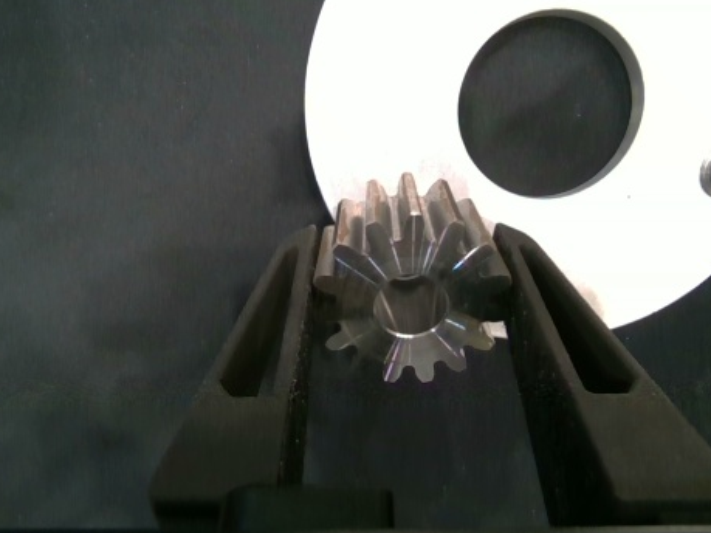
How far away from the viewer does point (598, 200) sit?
~5.6 inches
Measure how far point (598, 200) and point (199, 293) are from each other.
~5.0 inches
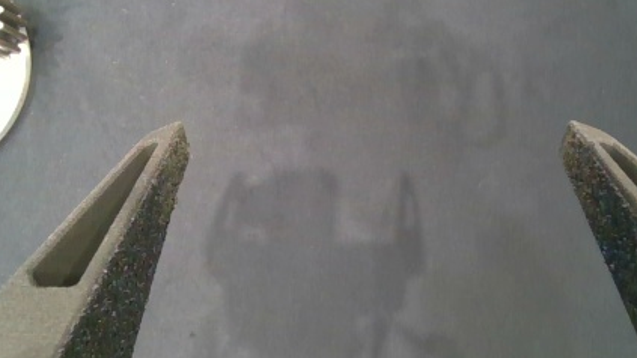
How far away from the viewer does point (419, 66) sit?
~11.9 inches
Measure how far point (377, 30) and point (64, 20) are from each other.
~7.4 inches
